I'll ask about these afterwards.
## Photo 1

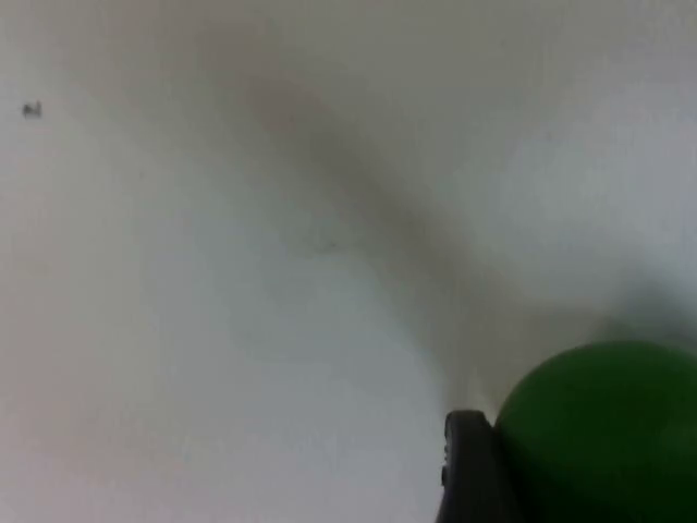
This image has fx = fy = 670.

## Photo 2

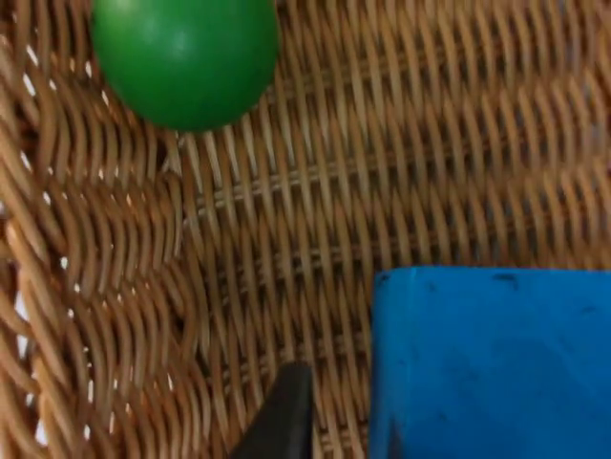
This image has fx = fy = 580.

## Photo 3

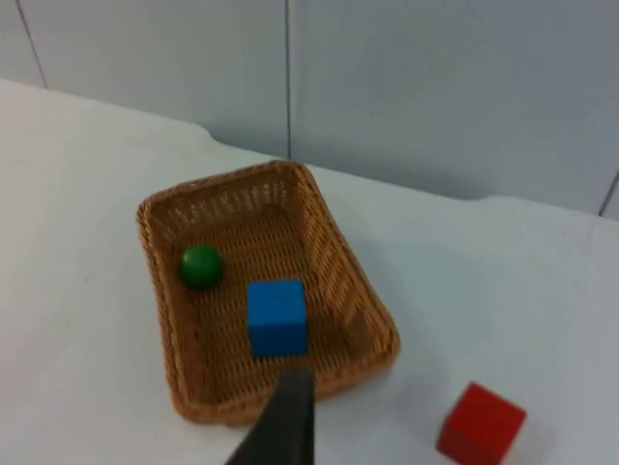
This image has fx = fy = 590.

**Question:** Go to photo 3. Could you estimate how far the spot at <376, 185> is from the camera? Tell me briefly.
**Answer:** Approximately 745 millimeters.

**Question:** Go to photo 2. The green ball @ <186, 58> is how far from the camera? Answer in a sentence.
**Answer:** I'd estimate 129 millimeters.

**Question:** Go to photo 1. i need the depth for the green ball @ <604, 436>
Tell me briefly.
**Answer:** Roughly 101 millimeters from the viewpoint.

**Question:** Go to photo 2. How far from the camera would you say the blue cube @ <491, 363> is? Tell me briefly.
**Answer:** Roughly 112 millimeters.

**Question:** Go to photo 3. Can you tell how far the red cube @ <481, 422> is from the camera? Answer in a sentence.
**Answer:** I'd estimate 459 millimeters.

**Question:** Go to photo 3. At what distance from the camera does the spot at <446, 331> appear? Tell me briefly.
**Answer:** Roughly 582 millimeters.

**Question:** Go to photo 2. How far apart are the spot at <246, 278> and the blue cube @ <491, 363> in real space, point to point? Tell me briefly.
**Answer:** Around 74 millimeters.

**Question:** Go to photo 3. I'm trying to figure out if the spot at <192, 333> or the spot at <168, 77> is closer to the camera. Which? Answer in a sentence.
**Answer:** The nearer one is the spot at <192, 333>.

